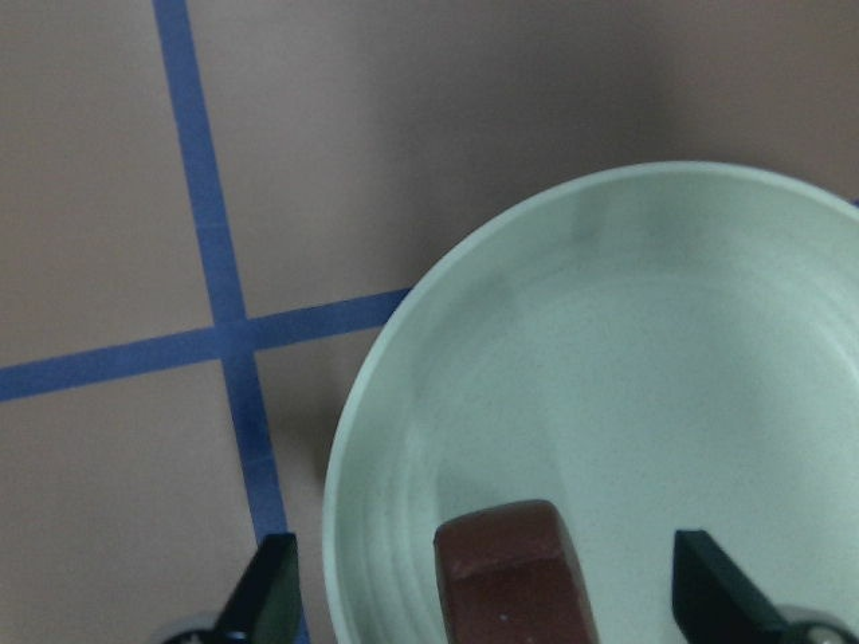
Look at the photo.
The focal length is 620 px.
**find the forward offset of the plate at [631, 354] from the fingertips along the gripper's axis**
roughly 0.033 metres

**Looking at the gripper, is the plate off to its left or its right?**
right

**Based on the wrist camera, what up or down move of the end effector aligns it with the plate?**
up by 0.045 metres

